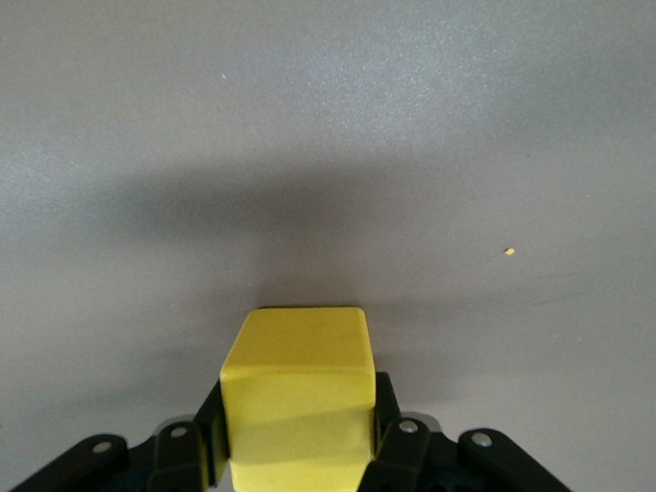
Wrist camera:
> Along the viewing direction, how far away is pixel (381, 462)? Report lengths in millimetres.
92 mm
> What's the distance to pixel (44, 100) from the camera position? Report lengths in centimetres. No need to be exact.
15 cm
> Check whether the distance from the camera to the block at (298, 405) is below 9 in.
Yes
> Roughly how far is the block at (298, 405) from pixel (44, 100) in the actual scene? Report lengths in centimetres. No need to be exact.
15 cm
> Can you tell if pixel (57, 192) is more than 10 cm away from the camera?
Yes
